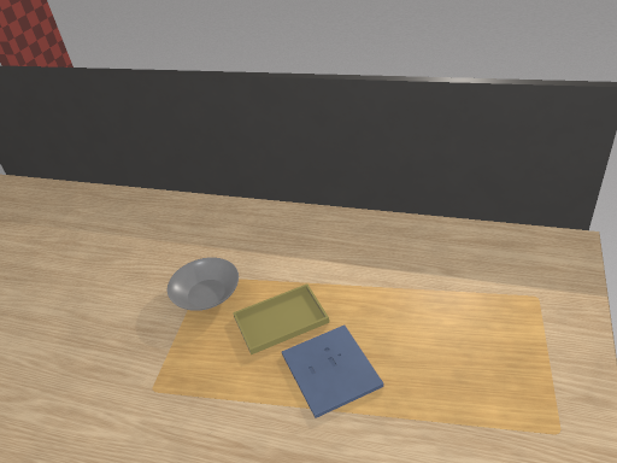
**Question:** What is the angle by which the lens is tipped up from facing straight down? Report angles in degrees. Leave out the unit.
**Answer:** 50

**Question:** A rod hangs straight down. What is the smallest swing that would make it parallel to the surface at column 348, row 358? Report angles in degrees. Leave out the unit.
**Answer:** 90

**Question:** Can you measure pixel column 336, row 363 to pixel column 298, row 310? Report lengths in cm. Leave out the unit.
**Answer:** 13.0

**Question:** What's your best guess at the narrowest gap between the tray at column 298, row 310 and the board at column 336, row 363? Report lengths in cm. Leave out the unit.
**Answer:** 2.2

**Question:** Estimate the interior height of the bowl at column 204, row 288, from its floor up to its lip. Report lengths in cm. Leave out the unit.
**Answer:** 2.7

